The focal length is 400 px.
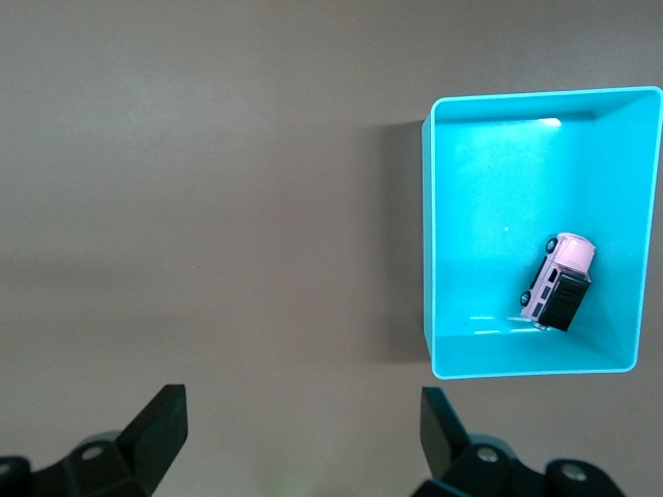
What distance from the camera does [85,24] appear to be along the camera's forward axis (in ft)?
1.663

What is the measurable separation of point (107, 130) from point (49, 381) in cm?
38.7

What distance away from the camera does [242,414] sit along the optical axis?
604mm

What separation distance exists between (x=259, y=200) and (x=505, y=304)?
0.372 m

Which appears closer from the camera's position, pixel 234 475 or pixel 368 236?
pixel 368 236

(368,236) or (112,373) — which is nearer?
(368,236)

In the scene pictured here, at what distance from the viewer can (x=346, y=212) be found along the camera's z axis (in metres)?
0.544

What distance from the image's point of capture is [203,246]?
1.829ft

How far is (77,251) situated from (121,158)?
14.8 cm

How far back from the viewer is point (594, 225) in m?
0.516

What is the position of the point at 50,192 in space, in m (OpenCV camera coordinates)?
(-0.392, -0.080, 0.548)

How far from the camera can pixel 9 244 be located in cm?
56.3

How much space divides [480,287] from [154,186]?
1.541 ft

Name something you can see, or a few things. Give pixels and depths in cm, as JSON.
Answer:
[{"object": "turquoise bin", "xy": [429, 258], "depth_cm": 48.3}, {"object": "pink jeep toy", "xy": [558, 294], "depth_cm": 50.3}]

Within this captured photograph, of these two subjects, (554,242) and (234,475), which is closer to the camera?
(554,242)

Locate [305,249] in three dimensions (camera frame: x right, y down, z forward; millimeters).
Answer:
(-40, -2, 555)

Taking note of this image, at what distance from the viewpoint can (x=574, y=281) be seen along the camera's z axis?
500 mm

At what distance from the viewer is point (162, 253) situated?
560 mm
